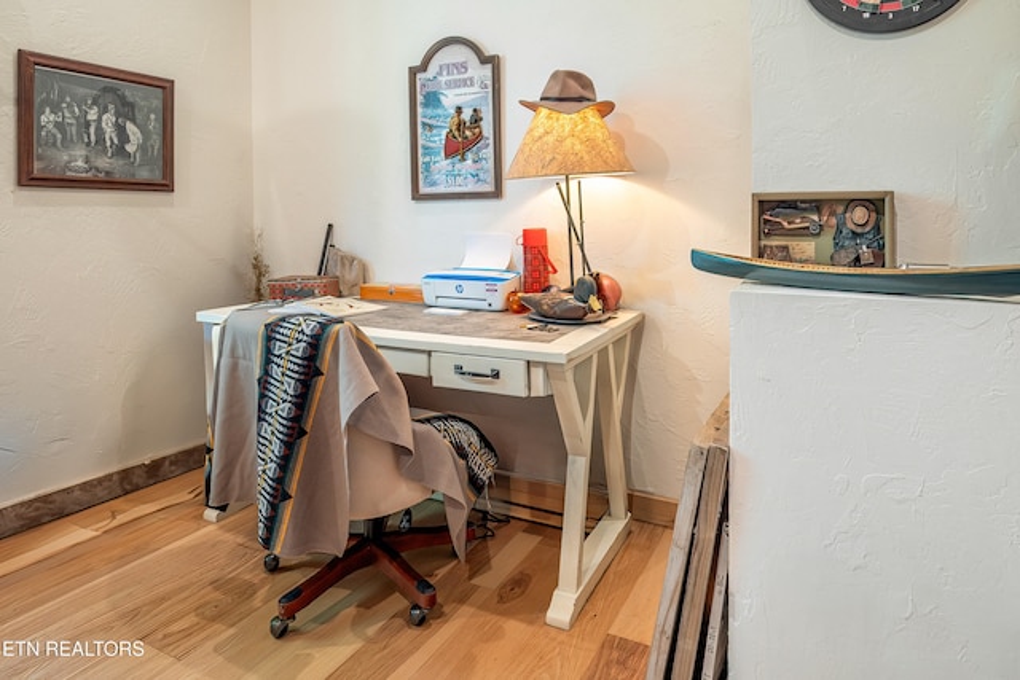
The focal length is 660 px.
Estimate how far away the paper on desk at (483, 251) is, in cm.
240.8
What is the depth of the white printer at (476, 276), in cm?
235.0
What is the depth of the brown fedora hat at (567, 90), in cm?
200.6
